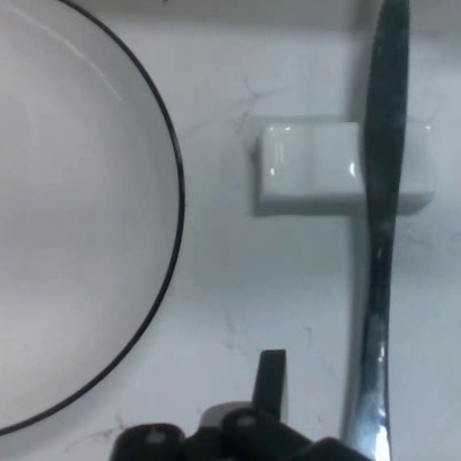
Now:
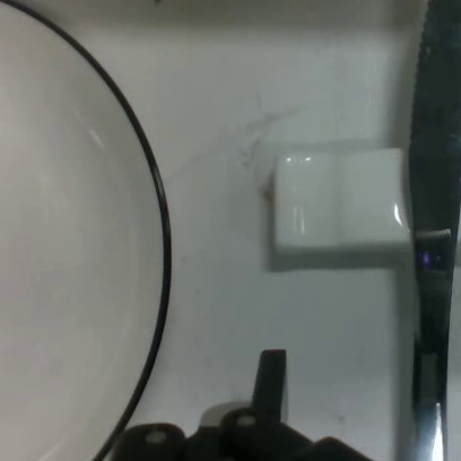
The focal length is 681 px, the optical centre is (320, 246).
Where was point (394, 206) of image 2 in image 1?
[353, 167]
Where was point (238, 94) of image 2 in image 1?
[230, 76]
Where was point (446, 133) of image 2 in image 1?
[392, 112]
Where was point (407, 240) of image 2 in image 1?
[362, 193]
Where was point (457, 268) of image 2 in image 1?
[398, 216]
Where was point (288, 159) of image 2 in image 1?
[271, 129]
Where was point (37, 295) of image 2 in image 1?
[69, 231]
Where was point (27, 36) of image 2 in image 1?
[65, 24]
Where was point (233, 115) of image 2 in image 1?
[226, 93]
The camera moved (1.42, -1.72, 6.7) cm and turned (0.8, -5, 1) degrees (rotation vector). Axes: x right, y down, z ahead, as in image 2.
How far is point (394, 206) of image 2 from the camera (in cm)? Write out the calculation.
Match in image 1: (353, 167)
Lens distortion: small
Corrected for the turn = (353, 167) rotated by (-0.8, 5, -1) degrees = (412, 175)
Shift in y = 175 − 206 = -31 px
Pixels from centre = 175 − 246 = -71 px
Depth = (focal length × move down − pixels from centre × move ahead) ÷ shift = (681 × (-1.72) − (-71) × 6.7) ÷ (-31) = (-1171.32 − (-475.7)) ÷ (-31) = -695.62 ÷ (-31) = 22.4 cm
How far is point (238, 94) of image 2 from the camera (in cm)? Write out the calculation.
Match in image 1: (230, 76)
Lens distortion: small
Corrected for the turn = (230, 76) rotated by (-0.8, 5, -1) degrees = (287, 88)
Shift in x = 287 − 238 = 49 px
Pixels from centre = 287 − 320 = -33 px
Depth = (focal length × move right − pixels from centre × move ahead) ÷ shift = (681 × 1.42 − (-33) × 6.7) ÷ 49 = (967.02 − (-221.1)) ÷ 49 = 1188.12 ÷ 49 = 24.2 cm
